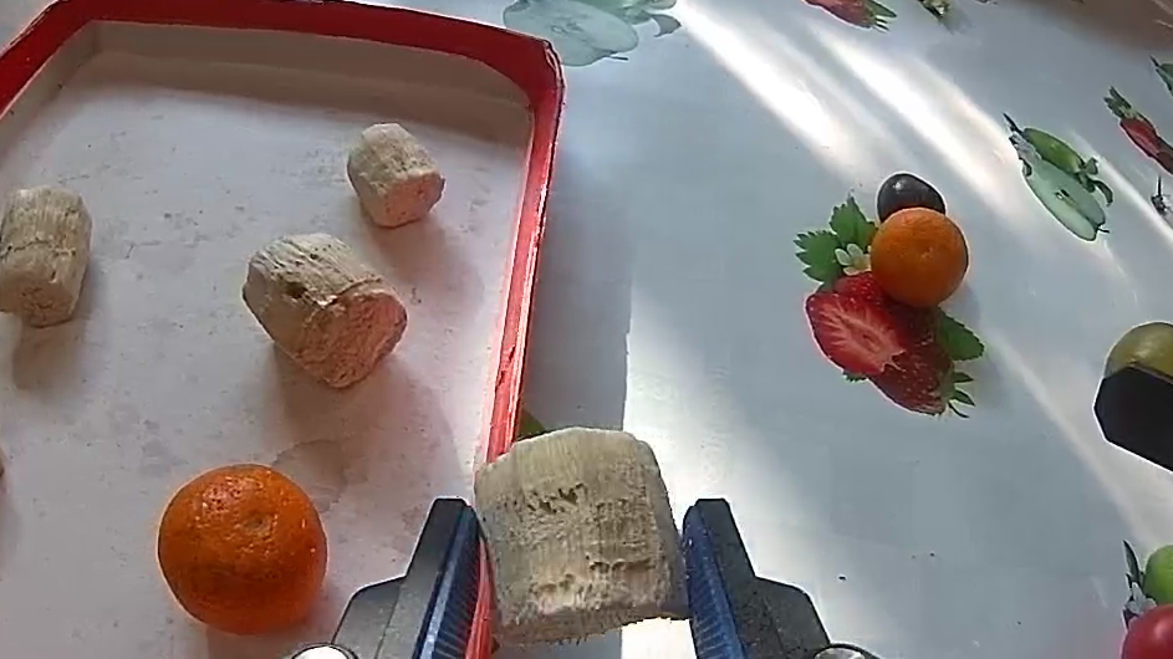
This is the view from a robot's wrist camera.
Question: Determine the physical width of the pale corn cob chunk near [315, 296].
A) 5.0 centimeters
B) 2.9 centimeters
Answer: B

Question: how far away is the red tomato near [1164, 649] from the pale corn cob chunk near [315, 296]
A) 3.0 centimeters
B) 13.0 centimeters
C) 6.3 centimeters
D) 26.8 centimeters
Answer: D

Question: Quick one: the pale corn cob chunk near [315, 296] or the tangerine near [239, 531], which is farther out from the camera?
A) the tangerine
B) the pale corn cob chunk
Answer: B

